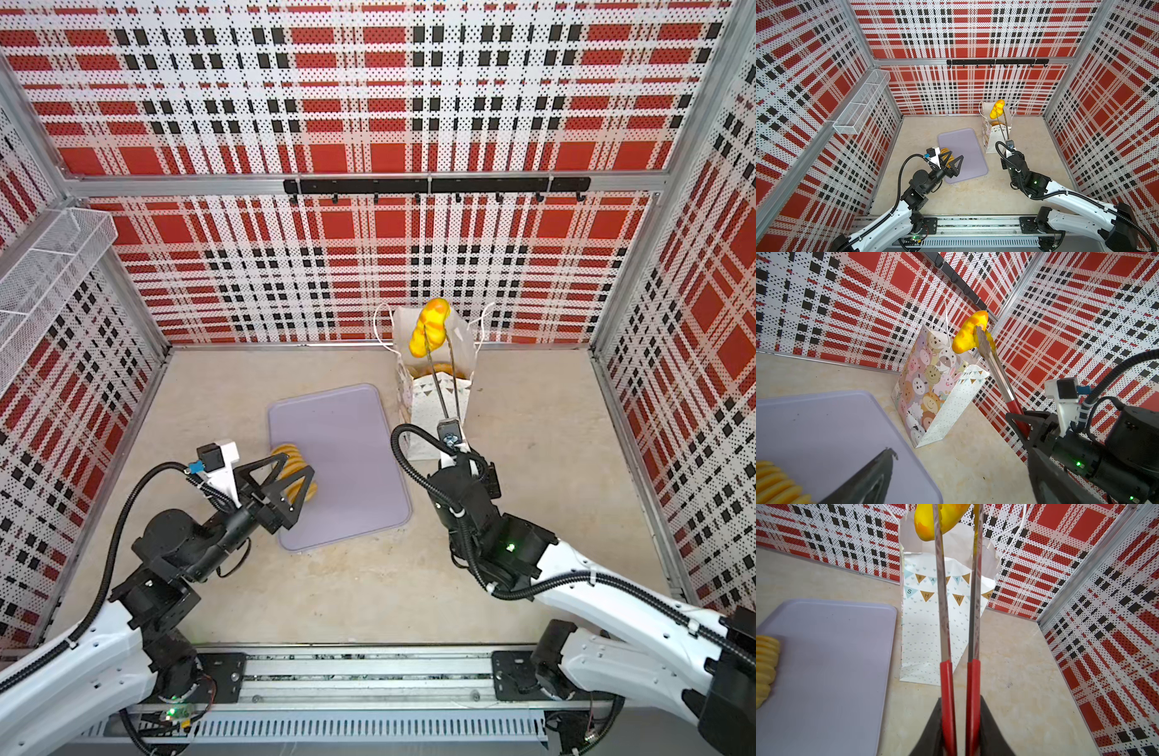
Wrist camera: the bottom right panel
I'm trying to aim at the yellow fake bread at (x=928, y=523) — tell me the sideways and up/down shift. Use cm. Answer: Left 3.5 centimeters, up 11.5 centimeters.
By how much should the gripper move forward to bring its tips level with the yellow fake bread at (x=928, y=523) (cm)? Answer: 14.0 centimeters.
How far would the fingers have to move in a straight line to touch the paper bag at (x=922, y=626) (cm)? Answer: 13.6 centimeters.
